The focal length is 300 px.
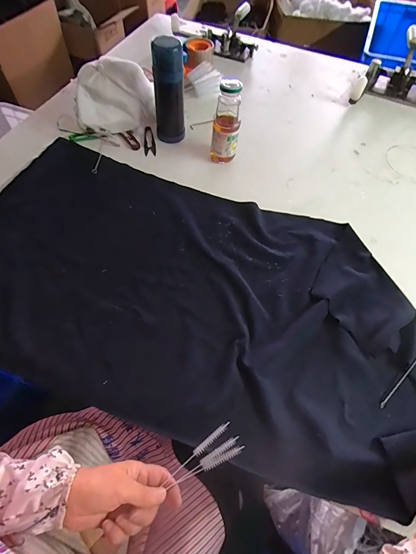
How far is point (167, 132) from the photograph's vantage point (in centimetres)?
70.9

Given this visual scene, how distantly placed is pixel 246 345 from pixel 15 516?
340 millimetres

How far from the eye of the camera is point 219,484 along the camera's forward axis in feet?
3.108

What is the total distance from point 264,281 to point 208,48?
70.3cm

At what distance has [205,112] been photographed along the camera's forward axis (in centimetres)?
82.1

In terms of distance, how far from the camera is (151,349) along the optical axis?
1.546ft

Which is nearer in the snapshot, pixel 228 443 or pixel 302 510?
pixel 228 443

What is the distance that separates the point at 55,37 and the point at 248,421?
1.967 meters

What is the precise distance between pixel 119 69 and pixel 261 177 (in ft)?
1.290

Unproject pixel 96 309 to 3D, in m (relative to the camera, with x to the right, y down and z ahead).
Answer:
(-0.191, 0.056, 0.509)

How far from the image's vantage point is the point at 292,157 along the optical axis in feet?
2.354

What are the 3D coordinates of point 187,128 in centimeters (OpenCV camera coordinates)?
(-5.0, -36.4, 72.7)

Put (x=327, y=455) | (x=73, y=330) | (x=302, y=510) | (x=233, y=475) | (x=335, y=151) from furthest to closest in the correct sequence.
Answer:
1. (x=233, y=475)
2. (x=302, y=510)
3. (x=335, y=151)
4. (x=73, y=330)
5. (x=327, y=455)

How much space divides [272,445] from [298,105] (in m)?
0.834

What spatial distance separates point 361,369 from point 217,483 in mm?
729

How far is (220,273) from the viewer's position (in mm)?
547

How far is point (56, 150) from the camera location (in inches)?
26.89

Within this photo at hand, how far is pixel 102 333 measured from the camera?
19.19 inches

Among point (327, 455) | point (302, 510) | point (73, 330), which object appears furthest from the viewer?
point (302, 510)

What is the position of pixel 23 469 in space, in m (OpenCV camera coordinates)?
(-0.200, 0.209, 0.323)

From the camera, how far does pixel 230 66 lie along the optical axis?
35.95 inches

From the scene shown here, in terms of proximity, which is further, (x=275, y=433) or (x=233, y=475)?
(x=233, y=475)

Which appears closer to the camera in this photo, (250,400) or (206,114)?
(250,400)
